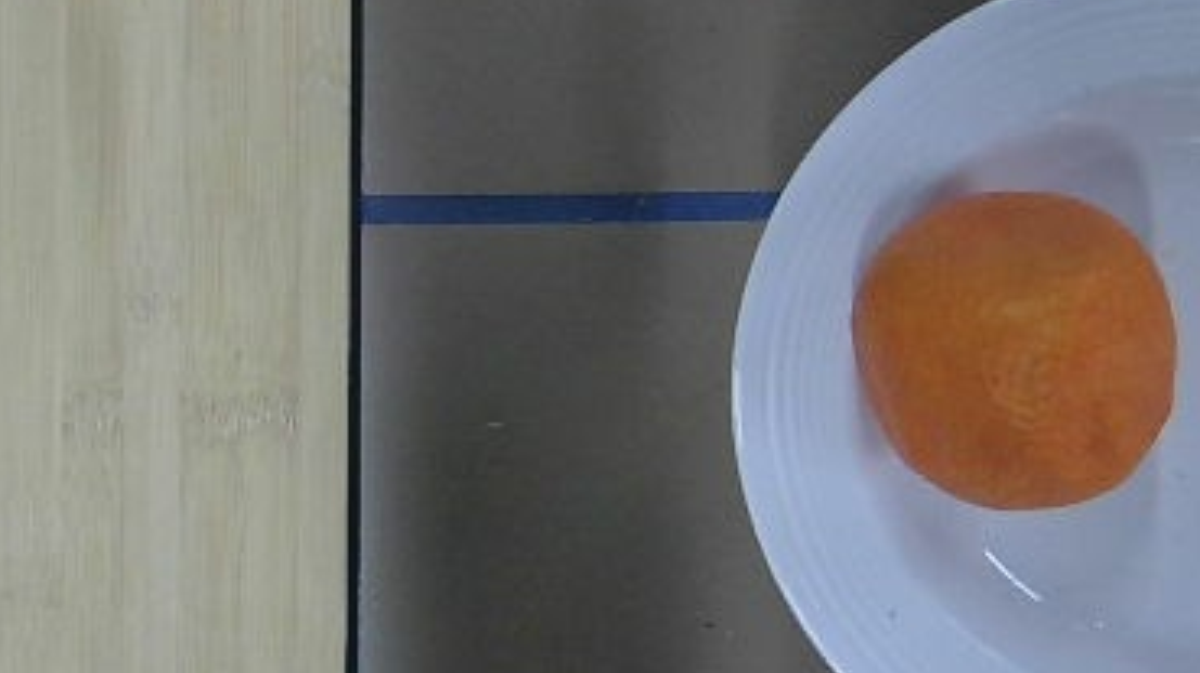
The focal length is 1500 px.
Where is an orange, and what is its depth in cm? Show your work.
Location: (1016, 346)
Opposite edges: (856, 351), (1175, 351)
Apparent size = 1175 - 856 = 319 px
True size ~ 9.5 cm
Depth = focal length * true size / apparent size = 1500 * 9.5 / 319 = 44.7 cm
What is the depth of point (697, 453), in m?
0.523
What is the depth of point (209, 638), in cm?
50.1
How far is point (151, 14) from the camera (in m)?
0.488
